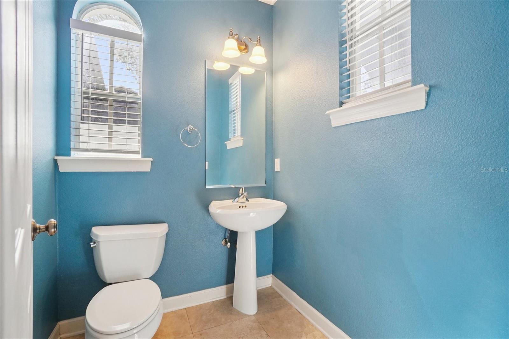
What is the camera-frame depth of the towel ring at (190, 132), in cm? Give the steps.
Opposite edges: (190, 124), (190, 147)
True size parallel to the image plane ≈ 18.7 cm
Size in pixels = 147 − 124 = 23 px
Focal length ≈ 210 px
Distance from the camera = focal length × true size / size in pixels = 210 × 18.7 / 23 = 170.7 cm
